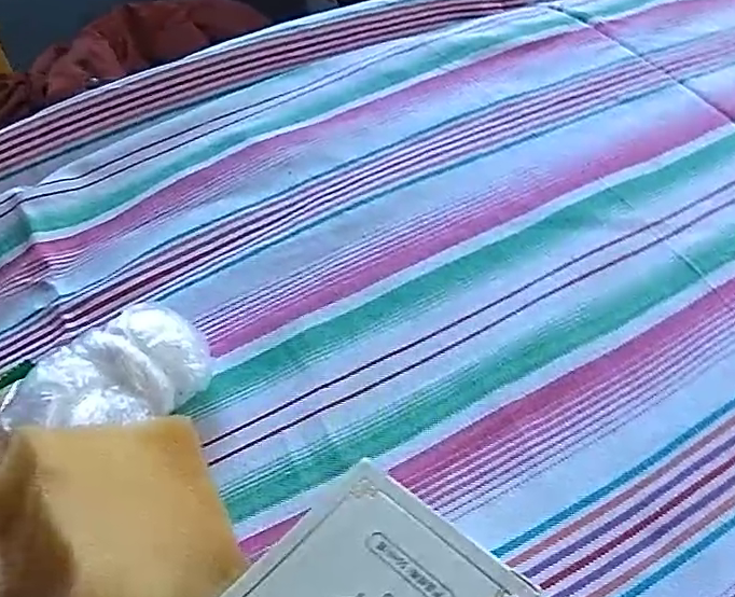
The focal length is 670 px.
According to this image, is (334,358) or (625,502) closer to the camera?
(625,502)

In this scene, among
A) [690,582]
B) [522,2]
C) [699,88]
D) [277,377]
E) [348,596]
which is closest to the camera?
[348,596]

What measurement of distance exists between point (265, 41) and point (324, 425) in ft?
0.879

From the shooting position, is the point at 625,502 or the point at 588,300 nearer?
the point at 625,502

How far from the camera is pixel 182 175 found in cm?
31.4

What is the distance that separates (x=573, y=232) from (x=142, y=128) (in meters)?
0.229

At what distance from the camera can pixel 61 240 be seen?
0.964 feet

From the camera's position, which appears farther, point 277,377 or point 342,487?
point 277,377

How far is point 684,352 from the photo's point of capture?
0.700ft

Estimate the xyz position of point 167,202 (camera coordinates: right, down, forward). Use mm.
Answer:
(-92, -47, 303)

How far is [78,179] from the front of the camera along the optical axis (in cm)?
31.8

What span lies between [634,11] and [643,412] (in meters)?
0.296

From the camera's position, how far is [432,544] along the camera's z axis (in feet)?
0.431

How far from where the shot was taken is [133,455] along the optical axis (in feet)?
0.544

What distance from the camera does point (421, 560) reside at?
0.424 feet

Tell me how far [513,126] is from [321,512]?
0.737ft

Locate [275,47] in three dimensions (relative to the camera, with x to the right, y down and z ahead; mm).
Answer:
(-49, -154, 382)

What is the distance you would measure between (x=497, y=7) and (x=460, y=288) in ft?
0.857

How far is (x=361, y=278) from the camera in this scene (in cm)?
25.4

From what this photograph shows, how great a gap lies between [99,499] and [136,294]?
0.436ft

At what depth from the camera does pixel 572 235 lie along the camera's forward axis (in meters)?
0.255

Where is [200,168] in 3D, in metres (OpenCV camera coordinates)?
(-0.079, -0.065, 0.314)

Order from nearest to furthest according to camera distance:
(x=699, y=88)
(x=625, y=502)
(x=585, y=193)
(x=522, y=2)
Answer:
(x=625, y=502) < (x=585, y=193) < (x=699, y=88) < (x=522, y=2)
